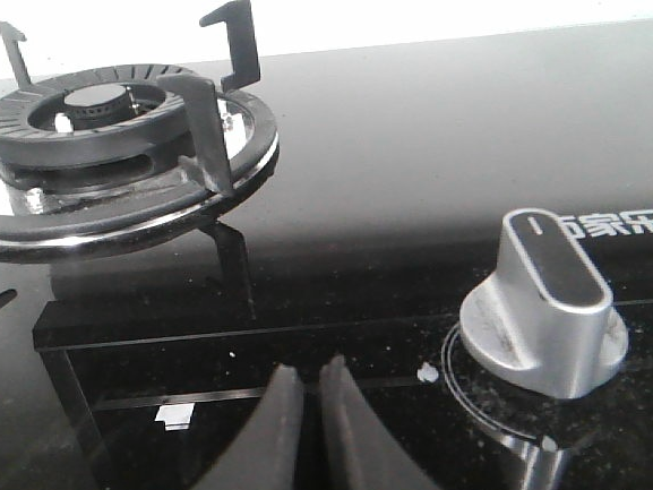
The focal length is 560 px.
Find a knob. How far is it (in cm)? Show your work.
Pixel: (543, 307)
Edges: (517, 385), (582, 249)
Size in the image = √((582 − 517)² + (385 − 249)²) = 151 px
True size ≈ 3.7 cm
Distance = focal length × true size / size in the image = 560 × 3.7 / 151 = 13.7 cm
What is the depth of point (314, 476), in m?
0.102
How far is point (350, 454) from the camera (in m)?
0.081
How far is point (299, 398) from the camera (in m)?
0.096
